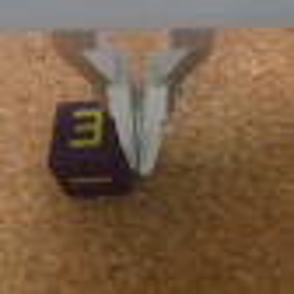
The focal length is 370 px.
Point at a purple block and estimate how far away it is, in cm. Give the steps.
Location: (85, 159)
Edges: (50, 148), (120, 148)
Span in the image = 120 - 50 = 70 px
Physical span ≈ 3.2 cm
Distance = focal length × physical span / span in the image = 370 × 3.2 / 70 = 16.9 cm
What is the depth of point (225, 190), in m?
0.189
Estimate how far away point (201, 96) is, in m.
0.223
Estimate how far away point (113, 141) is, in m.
0.174
